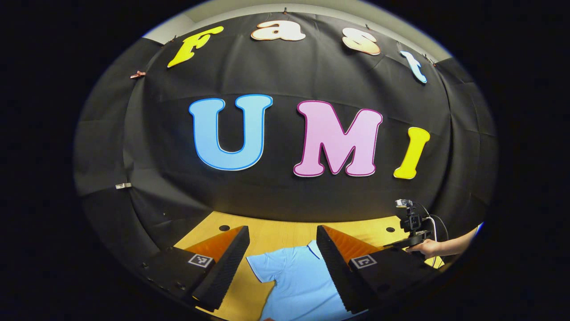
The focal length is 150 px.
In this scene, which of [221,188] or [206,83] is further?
[221,188]

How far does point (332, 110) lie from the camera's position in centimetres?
43.6

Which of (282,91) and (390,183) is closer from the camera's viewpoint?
(282,91)

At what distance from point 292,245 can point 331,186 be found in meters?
0.32

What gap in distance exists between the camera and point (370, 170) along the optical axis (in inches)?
19.94

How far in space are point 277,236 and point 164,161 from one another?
0.68 metres

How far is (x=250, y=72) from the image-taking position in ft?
1.31

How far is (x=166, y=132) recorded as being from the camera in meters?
0.48

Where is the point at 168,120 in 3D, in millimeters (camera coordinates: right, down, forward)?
(-532, -227, 459)

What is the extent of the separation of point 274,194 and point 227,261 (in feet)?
1.64

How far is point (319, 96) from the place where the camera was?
0.42m

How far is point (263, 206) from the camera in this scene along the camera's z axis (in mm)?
598

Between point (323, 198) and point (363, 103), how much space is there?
46.4 cm

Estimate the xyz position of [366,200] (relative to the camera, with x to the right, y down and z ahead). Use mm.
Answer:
(392, 197, 578)

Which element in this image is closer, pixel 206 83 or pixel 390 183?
pixel 206 83

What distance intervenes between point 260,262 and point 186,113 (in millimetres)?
709

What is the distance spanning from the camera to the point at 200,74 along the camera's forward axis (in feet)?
1.32

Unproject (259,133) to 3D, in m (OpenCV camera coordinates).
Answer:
(-0.082, -0.117, 0.460)

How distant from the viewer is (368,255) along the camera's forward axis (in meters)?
0.06

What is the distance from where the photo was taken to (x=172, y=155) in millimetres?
512

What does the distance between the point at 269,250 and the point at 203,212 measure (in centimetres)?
41.6
